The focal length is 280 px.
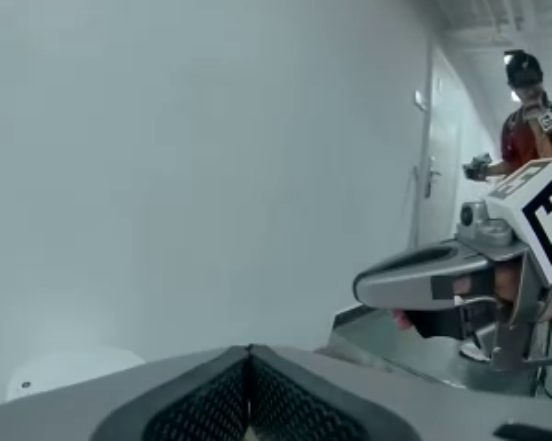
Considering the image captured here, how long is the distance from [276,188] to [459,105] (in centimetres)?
265.4

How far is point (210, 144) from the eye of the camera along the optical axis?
843 mm

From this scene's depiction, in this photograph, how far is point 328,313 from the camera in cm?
145.6

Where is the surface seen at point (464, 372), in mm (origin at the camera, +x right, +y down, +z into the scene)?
(957, 766, 1192)

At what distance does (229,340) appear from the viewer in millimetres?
1031

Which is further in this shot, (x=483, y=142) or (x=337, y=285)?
(x=483, y=142)

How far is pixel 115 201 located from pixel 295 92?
0.783 metres

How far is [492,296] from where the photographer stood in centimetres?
18.6

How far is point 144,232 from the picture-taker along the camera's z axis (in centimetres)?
74.8

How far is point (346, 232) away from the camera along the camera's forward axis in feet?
4.696

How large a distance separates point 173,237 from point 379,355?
1.170 m

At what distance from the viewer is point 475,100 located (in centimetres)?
307.4

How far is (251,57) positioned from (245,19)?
14.5 centimetres

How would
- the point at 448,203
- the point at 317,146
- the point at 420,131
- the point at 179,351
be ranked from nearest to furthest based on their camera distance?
the point at 179,351
the point at 317,146
the point at 420,131
the point at 448,203

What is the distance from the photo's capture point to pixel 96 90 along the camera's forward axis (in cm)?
58.9

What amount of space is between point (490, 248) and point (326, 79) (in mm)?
1165

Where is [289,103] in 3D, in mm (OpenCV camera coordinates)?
(59, -455, 1031)

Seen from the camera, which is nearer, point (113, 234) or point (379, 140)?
point (113, 234)

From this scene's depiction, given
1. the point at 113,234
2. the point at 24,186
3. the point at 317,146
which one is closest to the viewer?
the point at 24,186

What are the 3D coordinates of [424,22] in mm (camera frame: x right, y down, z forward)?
(1242, -1580, 1842)

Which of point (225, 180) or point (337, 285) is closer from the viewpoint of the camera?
point (225, 180)

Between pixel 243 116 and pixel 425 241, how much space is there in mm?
2022

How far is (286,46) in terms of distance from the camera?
0.975m
